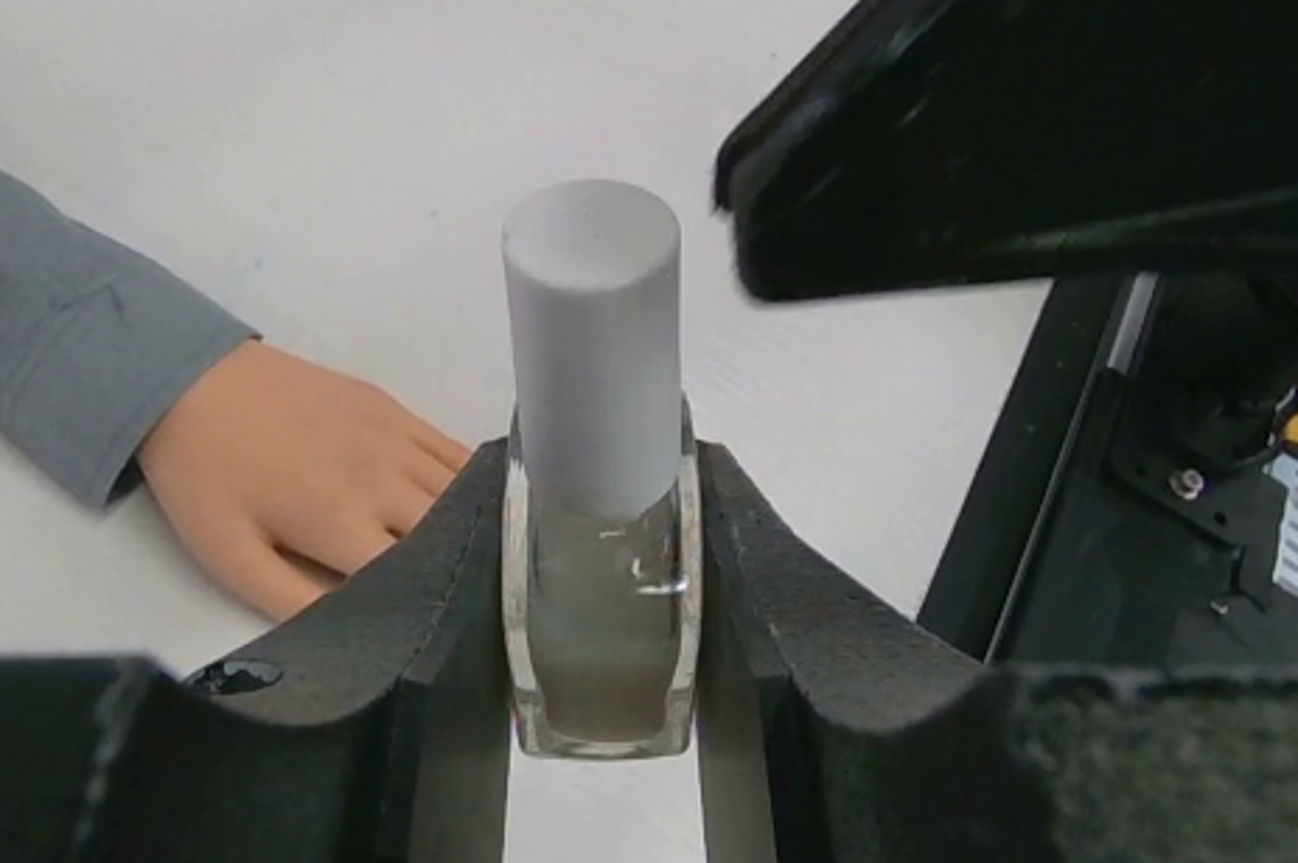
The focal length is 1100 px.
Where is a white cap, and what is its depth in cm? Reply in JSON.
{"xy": [592, 250], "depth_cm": 8.9}
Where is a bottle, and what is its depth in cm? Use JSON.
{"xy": [604, 477], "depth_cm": 10.2}
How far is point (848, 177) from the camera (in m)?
0.070
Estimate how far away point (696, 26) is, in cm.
57.2
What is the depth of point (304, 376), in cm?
39.1
